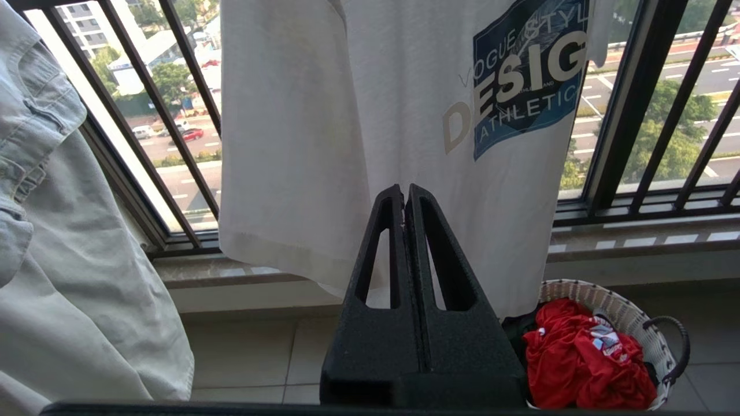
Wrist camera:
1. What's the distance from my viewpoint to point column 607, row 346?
About 76.4 cm.
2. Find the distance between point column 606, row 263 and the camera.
About 114.1 cm.
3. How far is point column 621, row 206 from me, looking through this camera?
About 109.4 cm.
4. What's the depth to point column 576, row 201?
About 110.4 cm.
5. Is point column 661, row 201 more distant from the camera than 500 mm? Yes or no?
Yes.
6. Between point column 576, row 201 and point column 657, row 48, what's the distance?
About 43.7 cm.
